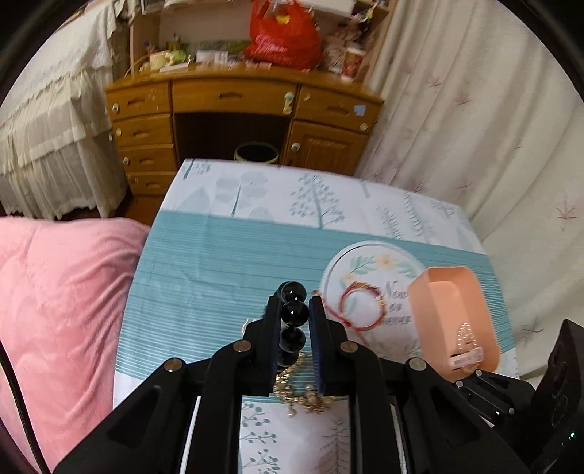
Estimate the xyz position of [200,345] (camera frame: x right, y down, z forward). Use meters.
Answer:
(-0.093, 0.102, 0.205)

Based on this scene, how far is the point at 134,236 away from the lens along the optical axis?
429 millimetres

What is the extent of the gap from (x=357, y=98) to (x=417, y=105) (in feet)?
0.809

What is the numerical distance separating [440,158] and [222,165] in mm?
619

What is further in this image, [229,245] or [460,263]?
[460,263]

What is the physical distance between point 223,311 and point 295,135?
0.817 m

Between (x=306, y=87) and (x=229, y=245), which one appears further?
(x=306, y=87)

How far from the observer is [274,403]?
0.183 m

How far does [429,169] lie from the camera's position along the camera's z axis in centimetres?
58.9

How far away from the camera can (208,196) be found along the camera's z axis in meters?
0.322

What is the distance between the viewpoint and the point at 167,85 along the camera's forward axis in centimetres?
59.2

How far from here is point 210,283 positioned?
24.6cm

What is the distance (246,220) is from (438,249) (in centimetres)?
33.7

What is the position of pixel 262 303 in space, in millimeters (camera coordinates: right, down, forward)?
(-31, 63, 245)

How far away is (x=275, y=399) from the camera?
0.612 feet

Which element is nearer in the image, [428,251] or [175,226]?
[175,226]

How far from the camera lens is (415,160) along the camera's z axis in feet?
1.942
